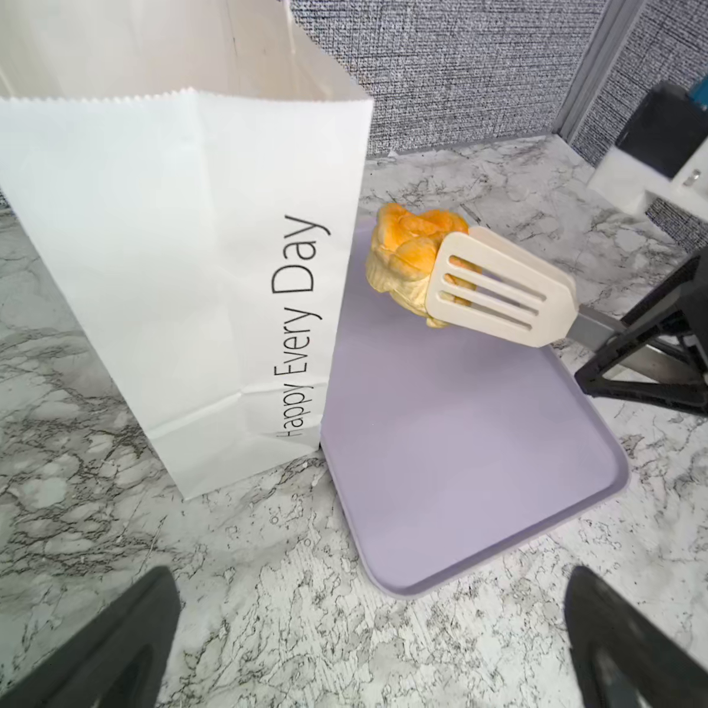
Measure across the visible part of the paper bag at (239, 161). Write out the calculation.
Physical size ≈ 12.0 cm
Endpoints: (49, 273), (363, 89)
Size in the image = √((363 - 49)² + (273 - 89)²) = 364 px
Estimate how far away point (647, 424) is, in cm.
41.0
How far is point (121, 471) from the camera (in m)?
0.315
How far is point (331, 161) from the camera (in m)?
0.142
